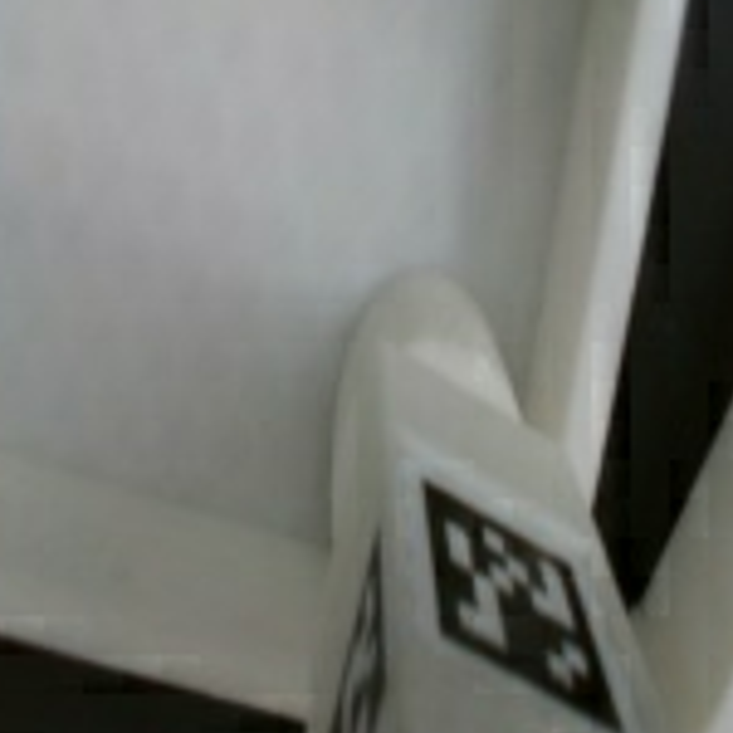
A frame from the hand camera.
distance from camera to point x=168, y=378 in centimeters? Leave out the unit.
Answer: 14.7
How far off is point x=681, y=486 from whoever took this picture in centimeters? Leave out the unit.
Answer: 15.4
Depth to point x=349, y=232, please. Answer in centimeters. Leave out the unit.
Answer: 14.3
How far is point x=549, y=686 from where the picture was taken in centimeters? Leave out the unit.
Answer: 7.5
depth from camera for point x=671, y=725
Answer in centimeters. Leave out the unit.
Answer: 14.0
Determine whether point x=452, y=36 is positioned at a distance of less than 6.6cm from the camera. Yes or no?
Answer: No.
Say the depth of point x=251, y=549. Answer in centimeters. Leave out the unit.
Answer: 15.0
